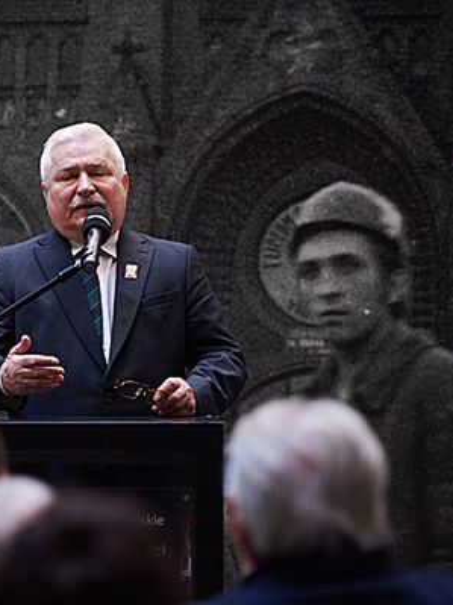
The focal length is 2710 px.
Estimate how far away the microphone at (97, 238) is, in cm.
843.3
